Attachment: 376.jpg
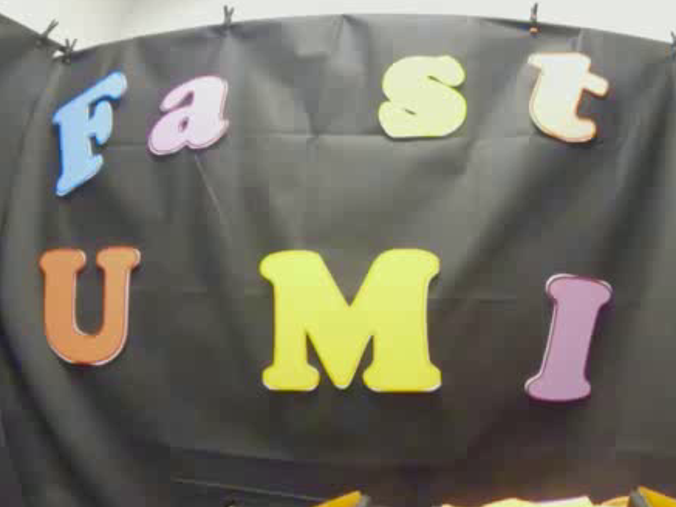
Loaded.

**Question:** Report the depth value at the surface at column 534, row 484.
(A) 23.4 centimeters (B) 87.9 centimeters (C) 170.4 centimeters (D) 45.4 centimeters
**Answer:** (B) 87.9 centimeters

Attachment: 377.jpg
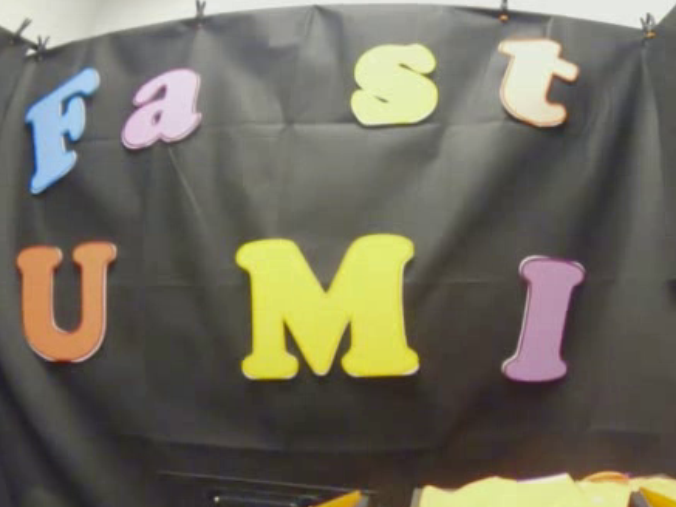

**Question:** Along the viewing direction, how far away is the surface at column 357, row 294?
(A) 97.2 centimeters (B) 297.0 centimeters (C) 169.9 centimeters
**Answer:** (A) 97.2 centimeters

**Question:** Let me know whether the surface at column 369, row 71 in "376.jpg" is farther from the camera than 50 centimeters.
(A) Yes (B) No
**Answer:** (A) Yes

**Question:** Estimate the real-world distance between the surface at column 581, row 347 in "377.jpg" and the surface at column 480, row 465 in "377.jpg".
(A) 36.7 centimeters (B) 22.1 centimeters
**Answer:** (A) 36.7 centimeters

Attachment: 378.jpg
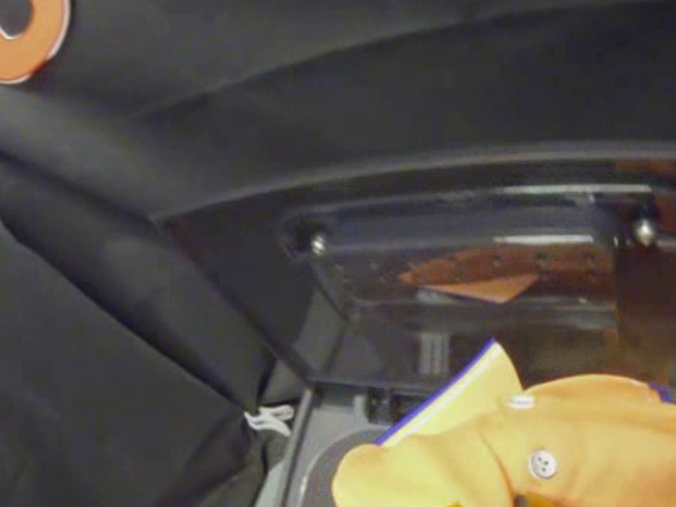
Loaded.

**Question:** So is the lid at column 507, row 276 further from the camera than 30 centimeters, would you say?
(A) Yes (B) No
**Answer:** (B) No

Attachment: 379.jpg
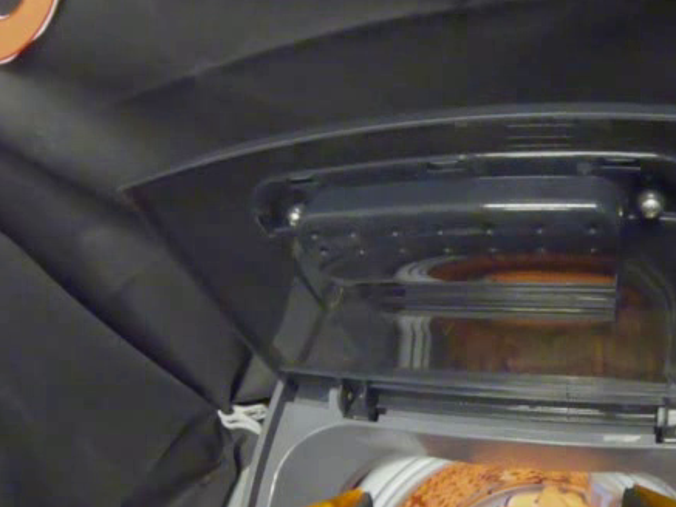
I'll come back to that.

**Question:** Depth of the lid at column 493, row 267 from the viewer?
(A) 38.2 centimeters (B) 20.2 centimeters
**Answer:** (B) 20.2 centimeters

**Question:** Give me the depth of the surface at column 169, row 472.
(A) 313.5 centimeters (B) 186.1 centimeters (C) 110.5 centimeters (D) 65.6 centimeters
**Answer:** (C) 110.5 centimeters

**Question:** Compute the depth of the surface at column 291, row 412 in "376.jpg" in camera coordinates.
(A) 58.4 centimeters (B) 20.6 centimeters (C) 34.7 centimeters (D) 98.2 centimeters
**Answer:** (D) 98.2 centimeters

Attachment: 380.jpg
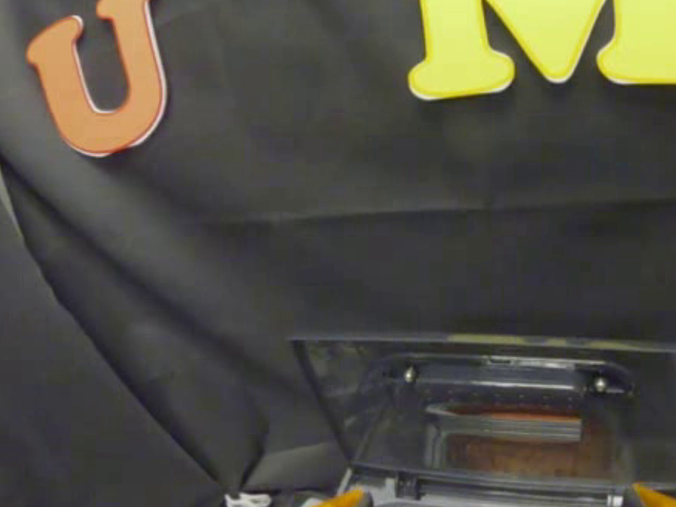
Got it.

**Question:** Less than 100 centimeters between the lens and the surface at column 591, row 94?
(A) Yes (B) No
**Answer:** (A) Yes

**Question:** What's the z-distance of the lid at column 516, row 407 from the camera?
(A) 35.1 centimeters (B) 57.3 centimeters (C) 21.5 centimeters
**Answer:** (A) 35.1 centimeters

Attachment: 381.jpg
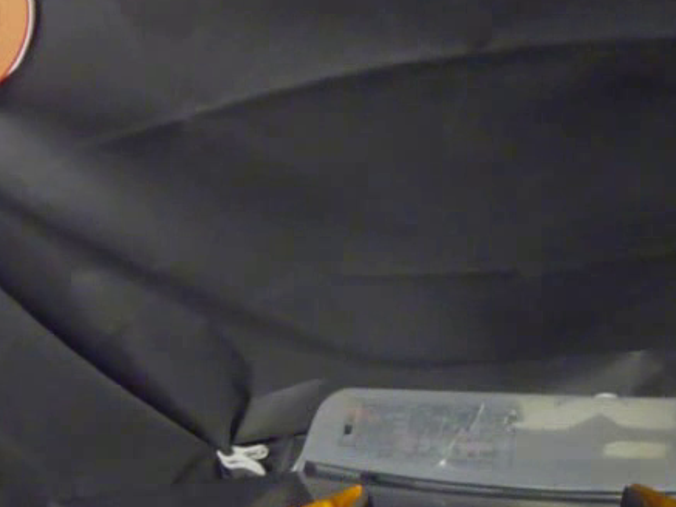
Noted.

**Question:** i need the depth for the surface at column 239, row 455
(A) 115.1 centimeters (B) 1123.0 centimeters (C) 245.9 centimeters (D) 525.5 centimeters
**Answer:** (A) 115.1 centimeters

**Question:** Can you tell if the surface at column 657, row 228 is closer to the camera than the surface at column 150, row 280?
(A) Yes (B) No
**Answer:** (A) Yes

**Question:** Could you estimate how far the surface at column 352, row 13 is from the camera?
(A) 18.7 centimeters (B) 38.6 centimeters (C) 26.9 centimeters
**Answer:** (B) 38.6 centimeters

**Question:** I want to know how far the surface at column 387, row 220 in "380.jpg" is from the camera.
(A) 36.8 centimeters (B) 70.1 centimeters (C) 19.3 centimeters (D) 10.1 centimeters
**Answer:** (B) 70.1 centimeters

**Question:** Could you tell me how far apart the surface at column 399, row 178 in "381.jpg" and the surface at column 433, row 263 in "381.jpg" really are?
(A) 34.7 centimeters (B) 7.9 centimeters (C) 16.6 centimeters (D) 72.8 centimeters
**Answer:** (C) 16.6 centimeters

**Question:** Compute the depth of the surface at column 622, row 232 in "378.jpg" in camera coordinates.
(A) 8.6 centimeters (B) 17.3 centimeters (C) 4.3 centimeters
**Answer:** (B) 17.3 centimeters

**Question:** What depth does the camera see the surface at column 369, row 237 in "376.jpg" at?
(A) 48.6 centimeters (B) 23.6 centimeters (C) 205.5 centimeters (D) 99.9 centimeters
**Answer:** (D) 99.9 centimeters

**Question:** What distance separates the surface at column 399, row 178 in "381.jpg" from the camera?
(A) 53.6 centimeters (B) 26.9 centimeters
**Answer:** (A) 53.6 centimeters

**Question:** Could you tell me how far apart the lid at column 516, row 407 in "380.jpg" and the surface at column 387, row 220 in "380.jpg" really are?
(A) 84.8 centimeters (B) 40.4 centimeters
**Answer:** (B) 40.4 centimeters

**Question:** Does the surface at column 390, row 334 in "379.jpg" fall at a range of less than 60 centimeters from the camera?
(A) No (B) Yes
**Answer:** (B) Yes

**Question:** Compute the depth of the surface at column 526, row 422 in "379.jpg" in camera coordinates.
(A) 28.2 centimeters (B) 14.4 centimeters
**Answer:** (A) 28.2 centimeters

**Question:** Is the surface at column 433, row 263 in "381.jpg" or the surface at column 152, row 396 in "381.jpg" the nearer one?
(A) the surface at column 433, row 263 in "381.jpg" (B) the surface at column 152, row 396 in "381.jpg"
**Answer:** (A) the surface at column 433, row 263 in "381.jpg"

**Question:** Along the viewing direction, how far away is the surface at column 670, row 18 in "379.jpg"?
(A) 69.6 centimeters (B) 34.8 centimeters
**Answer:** (B) 34.8 centimeters

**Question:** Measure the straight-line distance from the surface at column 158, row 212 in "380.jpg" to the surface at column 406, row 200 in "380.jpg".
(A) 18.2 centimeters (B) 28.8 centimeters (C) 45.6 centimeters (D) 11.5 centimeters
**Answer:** (C) 45.6 centimeters

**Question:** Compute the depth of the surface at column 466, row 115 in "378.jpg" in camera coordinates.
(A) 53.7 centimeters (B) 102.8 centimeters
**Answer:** (A) 53.7 centimeters

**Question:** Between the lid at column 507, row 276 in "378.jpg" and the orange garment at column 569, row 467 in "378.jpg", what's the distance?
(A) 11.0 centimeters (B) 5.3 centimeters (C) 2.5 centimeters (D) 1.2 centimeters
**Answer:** (A) 11.0 centimeters

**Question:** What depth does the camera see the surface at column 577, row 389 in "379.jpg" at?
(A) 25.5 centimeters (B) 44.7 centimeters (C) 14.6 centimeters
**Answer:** (A) 25.5 centimeters

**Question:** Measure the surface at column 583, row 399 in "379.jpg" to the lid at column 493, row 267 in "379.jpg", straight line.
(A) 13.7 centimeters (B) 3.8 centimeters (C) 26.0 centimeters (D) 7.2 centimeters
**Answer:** (A) 13.7 centimeters

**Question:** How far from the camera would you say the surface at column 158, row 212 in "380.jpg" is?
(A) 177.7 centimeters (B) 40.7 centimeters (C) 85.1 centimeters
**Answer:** (C) 85.1 centimeters

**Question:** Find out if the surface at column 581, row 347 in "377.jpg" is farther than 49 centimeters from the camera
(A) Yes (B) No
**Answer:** (A) Yes

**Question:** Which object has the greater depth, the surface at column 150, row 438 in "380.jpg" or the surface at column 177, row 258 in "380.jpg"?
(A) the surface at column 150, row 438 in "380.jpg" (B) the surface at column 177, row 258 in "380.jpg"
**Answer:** (A) the surface at column 150, row 438 in "380.jpg"

